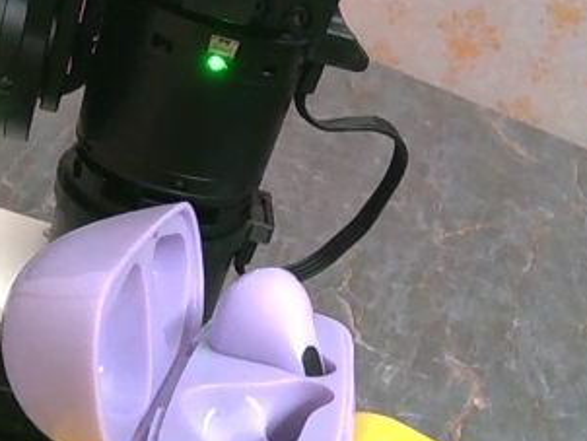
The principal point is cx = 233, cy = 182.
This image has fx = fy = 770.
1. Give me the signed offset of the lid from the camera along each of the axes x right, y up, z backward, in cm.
(-1.2, -1.2, -7.0)
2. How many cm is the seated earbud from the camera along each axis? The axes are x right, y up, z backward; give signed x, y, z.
(0.4, -1.7, -9.1)
